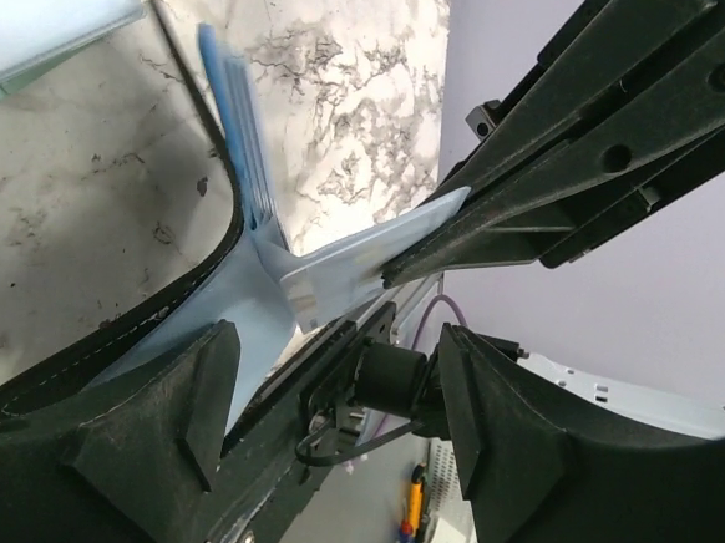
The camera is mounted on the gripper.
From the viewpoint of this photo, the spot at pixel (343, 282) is 15.2 cm away.
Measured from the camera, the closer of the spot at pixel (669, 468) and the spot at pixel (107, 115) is the spot at pixel (669, 468).
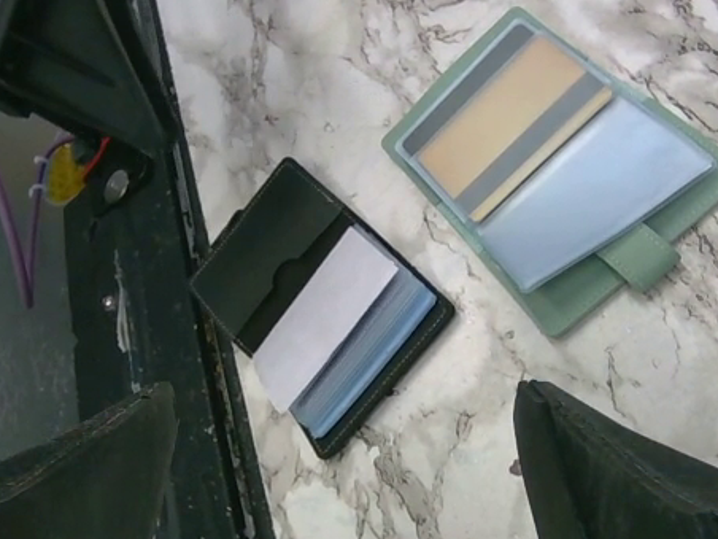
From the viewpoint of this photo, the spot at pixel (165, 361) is 42.3 cm away.
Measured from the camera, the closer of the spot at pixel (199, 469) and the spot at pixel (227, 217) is the spot at pixel (199, 469).
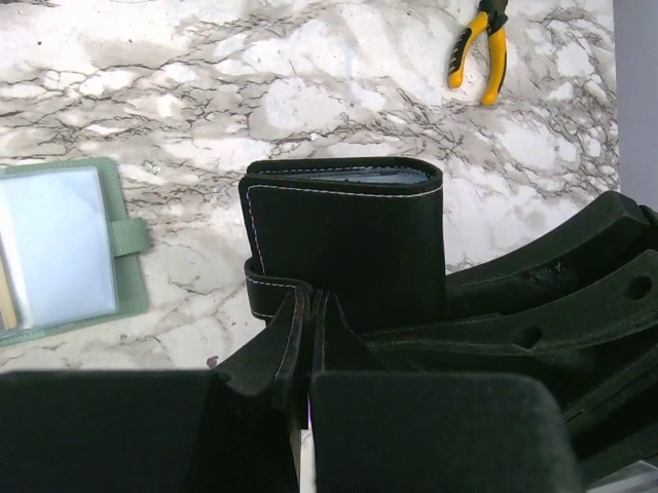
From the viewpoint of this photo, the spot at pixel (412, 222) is 12.4 cm away.
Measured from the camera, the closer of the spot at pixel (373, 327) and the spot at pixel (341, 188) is the spot at pixel (341, 188).
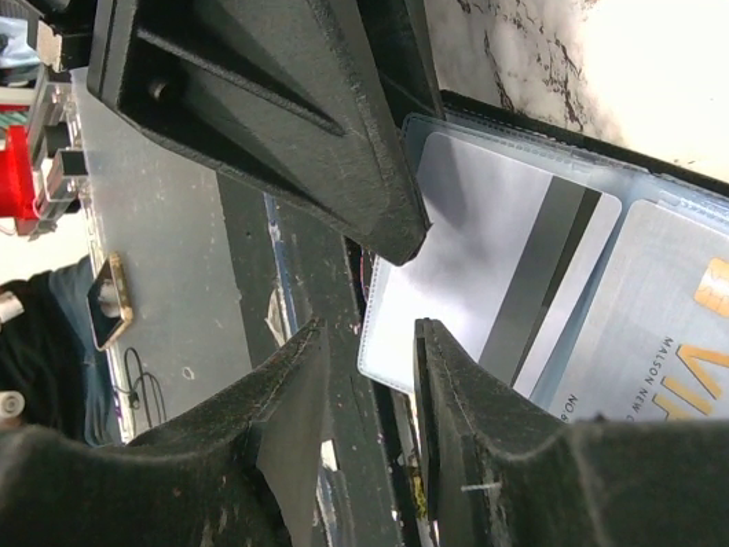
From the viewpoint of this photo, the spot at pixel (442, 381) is 9.9 cm away.
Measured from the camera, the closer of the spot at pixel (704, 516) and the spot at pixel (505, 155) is the spot at pixel (704, 516).
